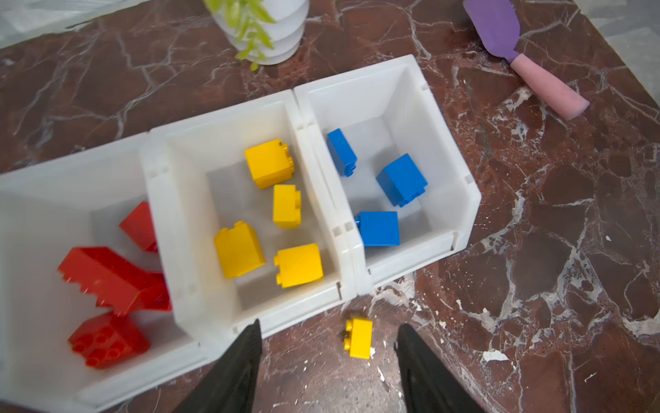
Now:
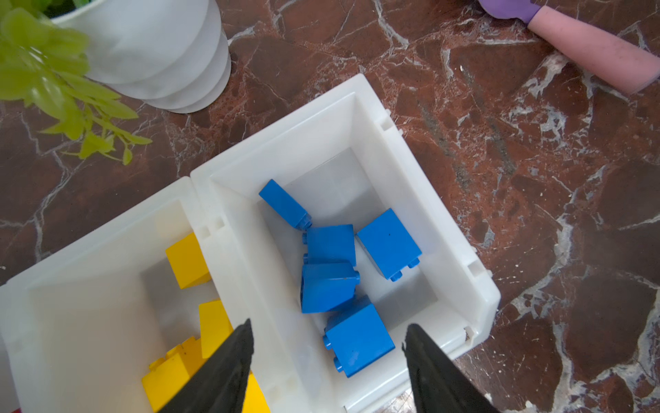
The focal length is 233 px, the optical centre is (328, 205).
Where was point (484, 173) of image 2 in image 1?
[472, 153]
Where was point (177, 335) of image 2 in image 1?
[232, 224]
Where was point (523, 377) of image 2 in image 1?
[483, 292]
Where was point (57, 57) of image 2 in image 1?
out of view
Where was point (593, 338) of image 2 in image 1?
[530, 273]
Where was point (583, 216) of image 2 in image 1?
[532, 193]
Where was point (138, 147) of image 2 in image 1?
[217, 80]
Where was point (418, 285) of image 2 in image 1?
[419, 218]
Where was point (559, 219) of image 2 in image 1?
[517, 192]
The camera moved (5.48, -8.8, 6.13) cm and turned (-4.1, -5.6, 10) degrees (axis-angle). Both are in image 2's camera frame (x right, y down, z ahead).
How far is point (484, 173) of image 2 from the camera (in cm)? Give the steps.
Same point in image 1: (472, 153)
Lens distortion: small
With the camera's turn undone = (472, 153) rotated by (4.1, 5.6, -10) degrees = (495, 102)
Shift in y = 102 − 173 = -71 px
Pixels from centre = 102 − 205 = -103 px
Depth = (focal length × move down − pixels from centre × move ahead) ÷ shift = (233 × (-8.8) − (-103) × 6.13) ÷ (-71) = (-2050.4 − (-631.39)) ÷ (-71) = -1419.01 ÷ (-71) = 20.0 cm
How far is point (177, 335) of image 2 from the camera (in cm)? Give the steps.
Same point in image 1: (232, 224)
Lens distortion: small, but non-square pixels can throw off triangulation
Depth by eye ≈ 20.0 cm
